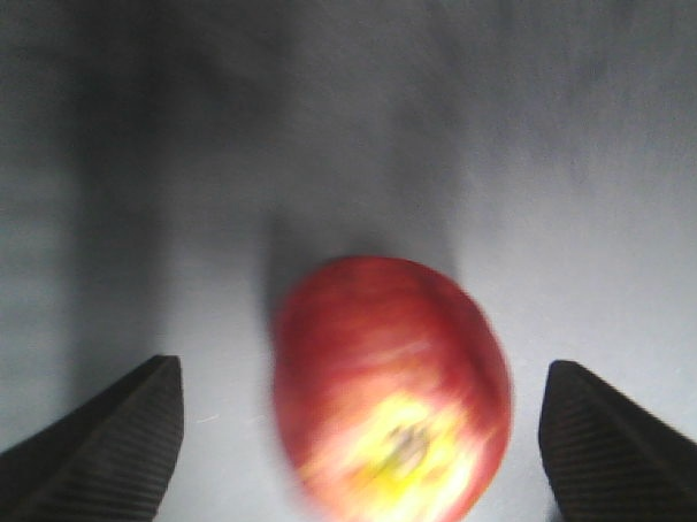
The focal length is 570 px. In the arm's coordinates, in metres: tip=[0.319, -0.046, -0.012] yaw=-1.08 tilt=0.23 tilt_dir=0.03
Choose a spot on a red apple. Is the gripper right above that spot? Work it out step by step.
Red apple: pixel (392, 385)
Spot straight below the gripper: (360, 368)
Gap right in the image ≈ 0.008 m
Gap up in the image ≈ -0.004 m
Image right, in the arm's axes = (cos(yaw), sin(yaw)) = (cos(-1.08), sin(-1.08)) = (0.471, -0.882)
Image up, in the arm's axes = (-sin(yaw), cos(yaw)) = (0.882, 0.471)
Move = gap right × image right + gap up × image up = 0.008 × (0.471, -0.882) + (-0.004) × (0.882, 0.471) = (0.000, -0.009) m
Target = tip + move = (0.319, -0.046) + (0.000, -0.009) = (0.319, -0.055) m
Distance to move = √(0.000² + (-0.009)²) = 0.009 m
Lined up (within 0.02 m)? 0.009 < 0.02, so yes
